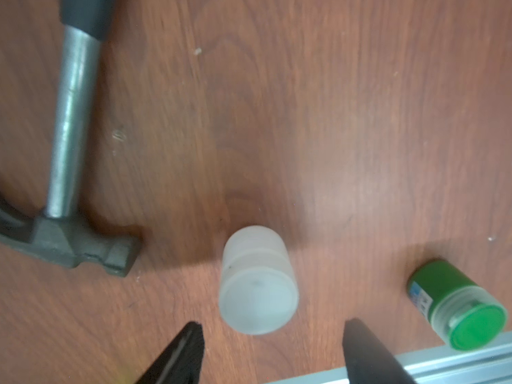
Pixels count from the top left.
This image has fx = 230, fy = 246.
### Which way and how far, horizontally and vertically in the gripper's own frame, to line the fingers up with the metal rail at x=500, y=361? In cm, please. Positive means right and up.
[18.8, -11.5]

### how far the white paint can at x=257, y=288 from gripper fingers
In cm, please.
1.9

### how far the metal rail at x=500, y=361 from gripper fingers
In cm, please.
22.6

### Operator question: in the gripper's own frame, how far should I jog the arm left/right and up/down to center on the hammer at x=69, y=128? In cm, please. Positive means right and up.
[-7.2, 7.2]

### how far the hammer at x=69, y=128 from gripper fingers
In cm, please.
10.3

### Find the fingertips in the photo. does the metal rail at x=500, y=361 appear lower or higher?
lower

